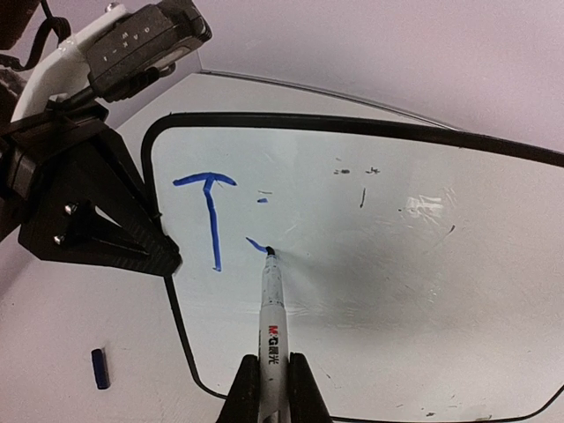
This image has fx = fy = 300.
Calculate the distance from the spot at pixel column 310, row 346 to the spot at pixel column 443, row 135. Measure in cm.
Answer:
~13.1 cm
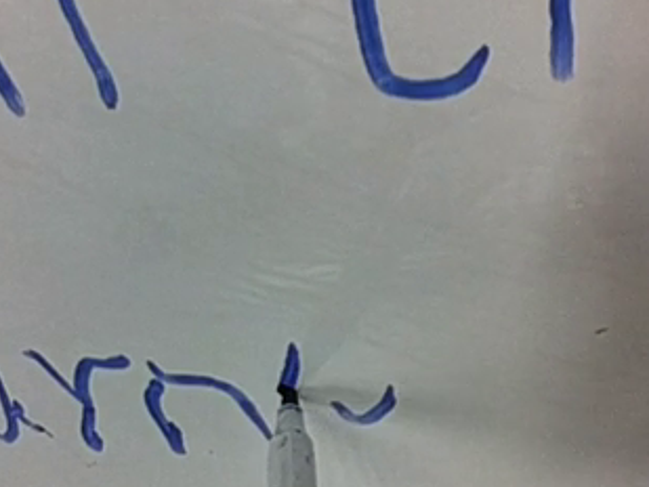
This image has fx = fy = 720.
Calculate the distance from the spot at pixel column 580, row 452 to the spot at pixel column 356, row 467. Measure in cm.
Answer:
~4.9 cm
